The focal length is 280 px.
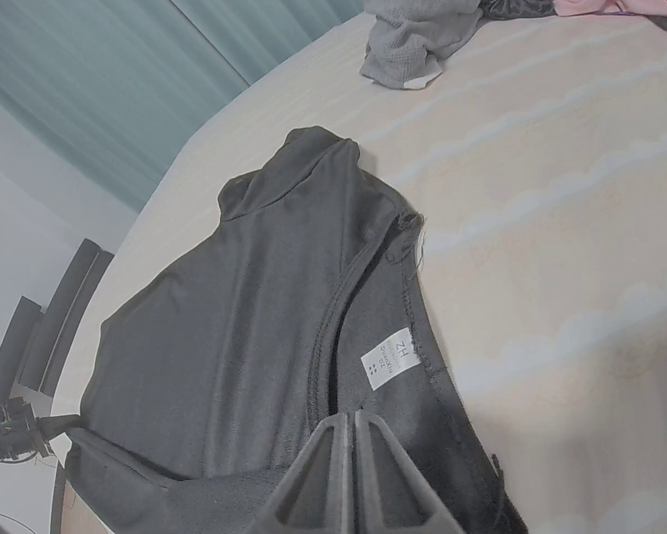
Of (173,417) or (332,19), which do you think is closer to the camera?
(173,417)

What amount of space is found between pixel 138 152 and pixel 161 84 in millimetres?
636

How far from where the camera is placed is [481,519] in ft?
0.25

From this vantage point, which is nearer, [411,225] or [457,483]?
[457,483]

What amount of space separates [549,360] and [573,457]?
41mm

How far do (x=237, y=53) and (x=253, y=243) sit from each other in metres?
1.52

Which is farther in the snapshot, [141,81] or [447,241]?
[141,81]

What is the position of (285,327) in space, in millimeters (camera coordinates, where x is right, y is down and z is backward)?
(-33, 41, -191)

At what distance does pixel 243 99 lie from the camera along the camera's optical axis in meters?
0.97

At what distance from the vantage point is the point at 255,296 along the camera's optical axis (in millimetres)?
229

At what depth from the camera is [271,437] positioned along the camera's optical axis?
14.8 cm

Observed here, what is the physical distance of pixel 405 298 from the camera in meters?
0.15

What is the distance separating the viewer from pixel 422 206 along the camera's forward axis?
0.18 metres

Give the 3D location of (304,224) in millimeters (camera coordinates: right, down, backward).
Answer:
(-25, -36, -239)

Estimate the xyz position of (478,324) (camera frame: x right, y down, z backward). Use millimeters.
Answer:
(69, 27, -124)

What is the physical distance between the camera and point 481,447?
95 mm

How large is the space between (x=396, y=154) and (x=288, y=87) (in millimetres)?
546

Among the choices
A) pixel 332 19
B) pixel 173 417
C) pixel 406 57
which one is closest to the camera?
pixel 173 417

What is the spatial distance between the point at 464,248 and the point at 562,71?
19.3cm

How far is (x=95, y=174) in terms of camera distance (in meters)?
1.91

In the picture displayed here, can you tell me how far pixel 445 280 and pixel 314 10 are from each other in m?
1.52

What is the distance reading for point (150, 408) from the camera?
0.24 meters

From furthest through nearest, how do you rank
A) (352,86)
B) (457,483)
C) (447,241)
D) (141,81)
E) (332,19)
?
(141,81), (332,19), (352,86), (447,241), (457,483)
